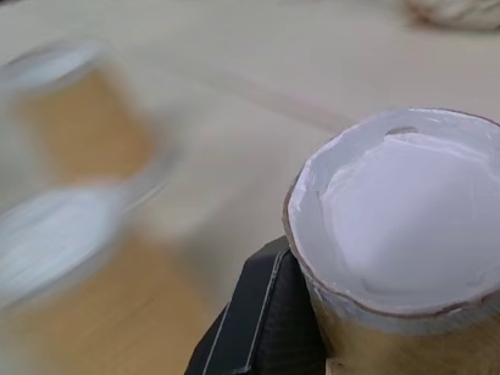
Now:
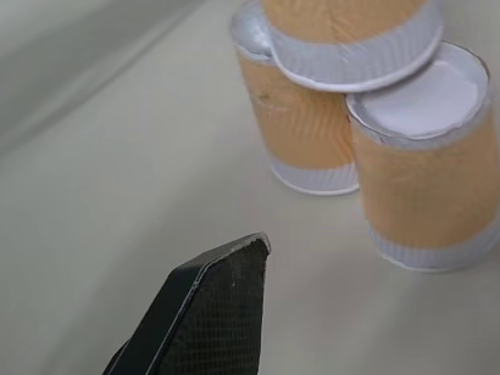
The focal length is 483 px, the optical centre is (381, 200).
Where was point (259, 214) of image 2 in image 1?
out of view
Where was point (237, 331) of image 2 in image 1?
on the gripper
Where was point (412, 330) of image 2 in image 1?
out of view
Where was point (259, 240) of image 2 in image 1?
on the gripper
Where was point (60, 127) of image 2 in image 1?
out of view
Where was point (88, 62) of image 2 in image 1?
out of view
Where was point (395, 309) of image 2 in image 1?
out of view
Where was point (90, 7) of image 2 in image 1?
out of view
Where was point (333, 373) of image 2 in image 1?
out of view
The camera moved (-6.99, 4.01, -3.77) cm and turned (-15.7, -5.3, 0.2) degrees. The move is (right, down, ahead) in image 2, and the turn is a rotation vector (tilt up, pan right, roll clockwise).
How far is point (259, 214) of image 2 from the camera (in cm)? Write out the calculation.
In image 1: out of view, so can't triangulate
Depth ~ 23.7 cm
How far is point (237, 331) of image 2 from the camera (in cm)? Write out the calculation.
In image 1: it moves with the camera, so can't triangulate
Depth ~ 8.3 cm
